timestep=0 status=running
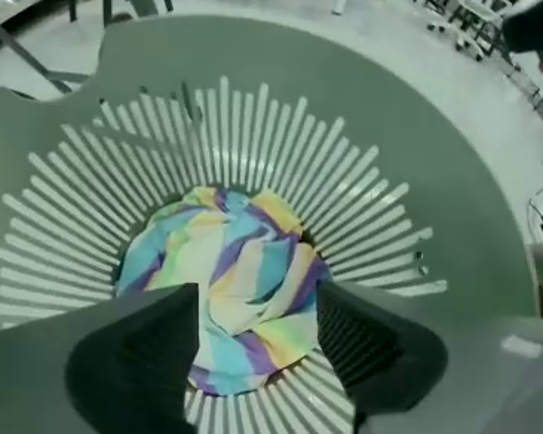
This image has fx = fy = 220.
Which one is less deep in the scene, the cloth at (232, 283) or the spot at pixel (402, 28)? the cloth at (232, 283)
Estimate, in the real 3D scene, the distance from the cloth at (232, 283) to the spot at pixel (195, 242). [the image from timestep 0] 3.1 inches
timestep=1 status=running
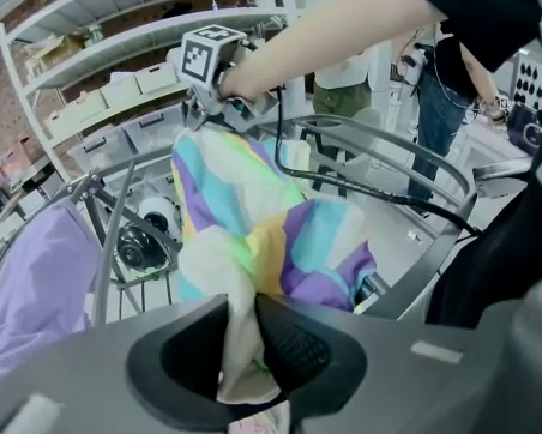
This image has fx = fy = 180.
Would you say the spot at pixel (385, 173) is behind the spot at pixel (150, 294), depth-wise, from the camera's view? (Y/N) Y
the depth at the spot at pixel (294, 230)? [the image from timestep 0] 12.6 inches
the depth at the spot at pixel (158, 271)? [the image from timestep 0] 11.3 inches
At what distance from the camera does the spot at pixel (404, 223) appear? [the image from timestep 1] 49.8 inches
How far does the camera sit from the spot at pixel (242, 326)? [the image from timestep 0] 10.0 inches
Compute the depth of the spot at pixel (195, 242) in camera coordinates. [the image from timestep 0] 12.0 inches
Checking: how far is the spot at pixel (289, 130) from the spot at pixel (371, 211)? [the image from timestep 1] 37.0 inches
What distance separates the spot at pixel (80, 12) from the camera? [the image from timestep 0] 26.0 inches
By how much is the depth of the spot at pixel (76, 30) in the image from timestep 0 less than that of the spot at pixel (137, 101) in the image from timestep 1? 9.1 inches
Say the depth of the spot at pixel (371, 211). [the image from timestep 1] 54.4 inches
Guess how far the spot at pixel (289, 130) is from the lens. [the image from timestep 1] 57.7 inches
